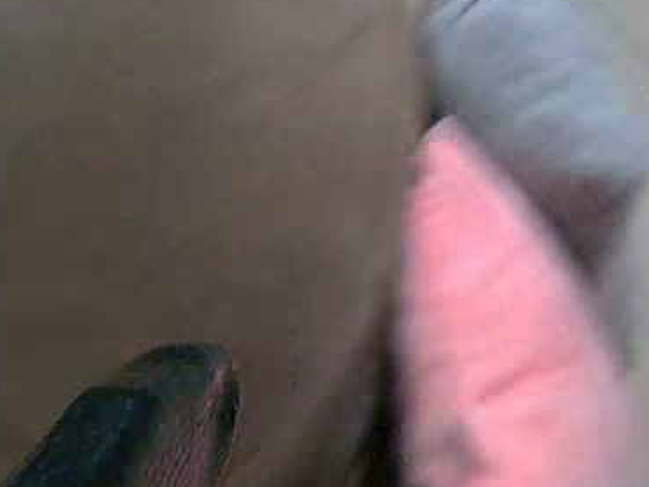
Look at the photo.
Operator: Pick the nearer of pixel [465, 39] and pixel [507, 348].
Robot: Pixel [507, 348].
Operator: Find the real distance, not the image one, between the pink pillow at [509, 401] and pixel [465, 39]. (in meters)
Robot: 0.246 m.
Operator: Find the depth of the pink pillow at [509, 401]. (in meters)
Robot: 0.344 m.
Operator: Is pixel [466, 357] nearer than 0.55 m to the camera or not?
Robot: Yep.
Operator: From the camera, how far is pixel [452, 428], in meters?
Robot: 0.335 m.
Operator: For pixel [433, 14] and pixel [29, 72], how much farther from the camera is the first, in meters?
Robot: 0.091 m.
